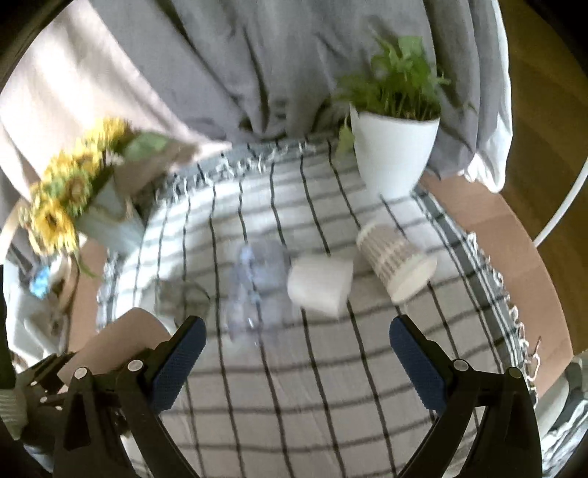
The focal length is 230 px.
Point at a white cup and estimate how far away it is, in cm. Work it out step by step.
Position in the image: (319, 281)
Endpoints: (288, 279), (350, 290)
Apparent span = sqrt((350 - 288)**2 + (290 - 279)**2) = 63 px
Real span ~ 6.8 cm
Depth = focal length * real span / apparent span = 230 * 6.8 / 63 = 24.8 cm
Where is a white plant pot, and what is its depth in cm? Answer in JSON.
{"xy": [393, 148], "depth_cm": 26.7}
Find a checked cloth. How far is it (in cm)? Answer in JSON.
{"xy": [325, 402], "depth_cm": 21.3}
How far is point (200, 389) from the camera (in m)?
0.237
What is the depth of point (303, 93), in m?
0.321
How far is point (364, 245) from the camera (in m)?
0.274
